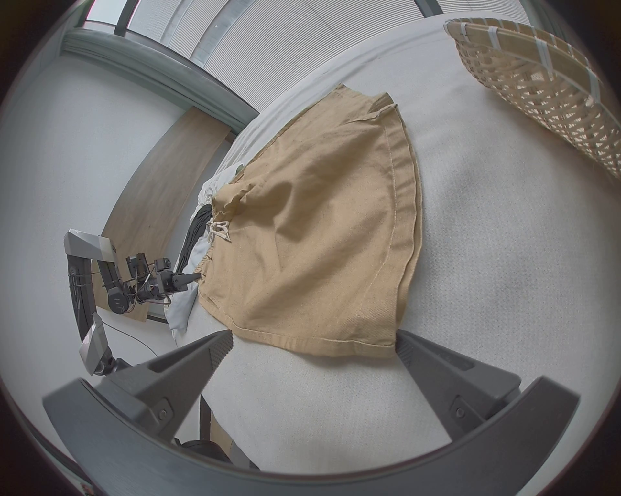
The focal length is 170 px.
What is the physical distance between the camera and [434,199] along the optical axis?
98 mm

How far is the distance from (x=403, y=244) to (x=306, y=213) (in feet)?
0.347

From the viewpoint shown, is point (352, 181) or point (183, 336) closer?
point (352, 181)

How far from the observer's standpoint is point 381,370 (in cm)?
8.6

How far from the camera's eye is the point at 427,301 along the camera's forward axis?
0.084 meters

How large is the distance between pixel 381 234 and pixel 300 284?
0.082 meters

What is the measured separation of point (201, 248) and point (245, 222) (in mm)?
264

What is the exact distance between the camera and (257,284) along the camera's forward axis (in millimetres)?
202

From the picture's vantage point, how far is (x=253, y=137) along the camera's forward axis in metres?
0.643

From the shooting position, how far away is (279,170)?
0.194 m

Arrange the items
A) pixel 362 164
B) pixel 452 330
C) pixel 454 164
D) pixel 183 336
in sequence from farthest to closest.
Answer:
pixel 183 336 > pixel 362 164 > pixel 454 164 > pixel 452 330

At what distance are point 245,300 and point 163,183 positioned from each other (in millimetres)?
1098

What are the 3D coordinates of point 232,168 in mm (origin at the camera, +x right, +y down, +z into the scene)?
(-269, -280, 517)

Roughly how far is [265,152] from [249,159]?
0.147 metres

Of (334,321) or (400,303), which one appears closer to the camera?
(400,303)

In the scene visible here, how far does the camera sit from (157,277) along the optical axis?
0.945 feet

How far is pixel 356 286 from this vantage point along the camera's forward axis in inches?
4.72

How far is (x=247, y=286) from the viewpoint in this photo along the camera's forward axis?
221 mm

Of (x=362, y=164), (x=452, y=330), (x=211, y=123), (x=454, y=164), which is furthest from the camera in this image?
(x=211, y=123)

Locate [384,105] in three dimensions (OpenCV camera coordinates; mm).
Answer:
(87, -167, 148)

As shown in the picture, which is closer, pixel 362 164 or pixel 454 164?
pixel 454 164

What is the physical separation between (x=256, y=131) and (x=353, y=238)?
0.792m

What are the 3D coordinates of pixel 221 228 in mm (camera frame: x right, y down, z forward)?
(-217, -49, 382)
